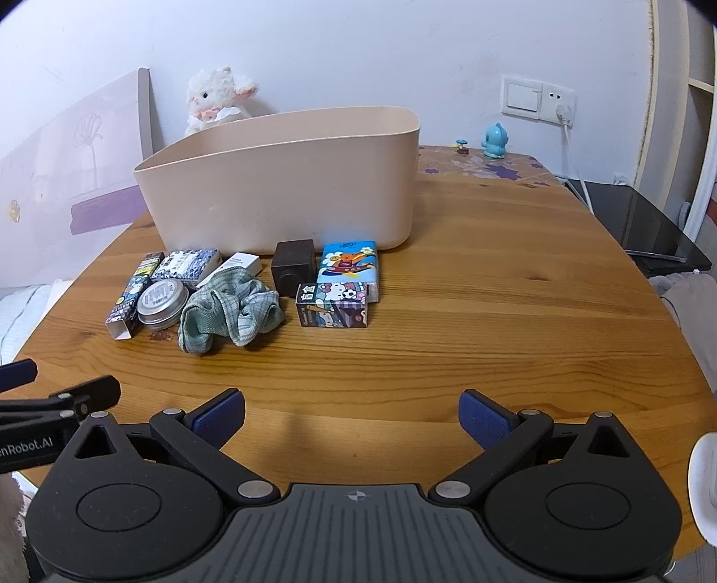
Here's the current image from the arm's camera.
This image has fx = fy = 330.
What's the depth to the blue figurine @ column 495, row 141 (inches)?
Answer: The depth is 21.3 inches.
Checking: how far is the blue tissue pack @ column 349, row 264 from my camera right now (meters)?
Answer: About 0.271 meters.
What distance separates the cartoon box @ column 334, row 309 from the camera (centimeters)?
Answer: It's 24.0 centimeters away.
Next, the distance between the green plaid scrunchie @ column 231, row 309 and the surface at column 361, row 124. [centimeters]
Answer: The distance is about 31.3 centimeters.
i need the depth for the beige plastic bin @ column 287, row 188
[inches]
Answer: Maybe 10.5 inches.
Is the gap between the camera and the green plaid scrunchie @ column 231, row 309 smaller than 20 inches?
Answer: yes
